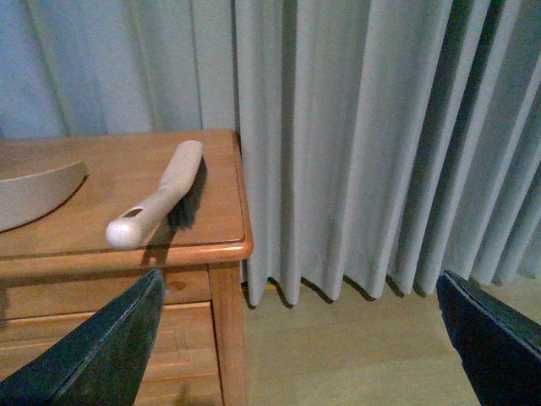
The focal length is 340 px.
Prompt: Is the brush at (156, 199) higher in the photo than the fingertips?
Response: yes

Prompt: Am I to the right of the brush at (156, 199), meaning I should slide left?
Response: yes

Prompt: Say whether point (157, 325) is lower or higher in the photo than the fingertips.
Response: lower

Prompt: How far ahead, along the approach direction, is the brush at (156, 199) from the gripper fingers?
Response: about 8.0 in

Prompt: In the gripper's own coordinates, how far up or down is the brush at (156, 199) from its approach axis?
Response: 3.3 in down

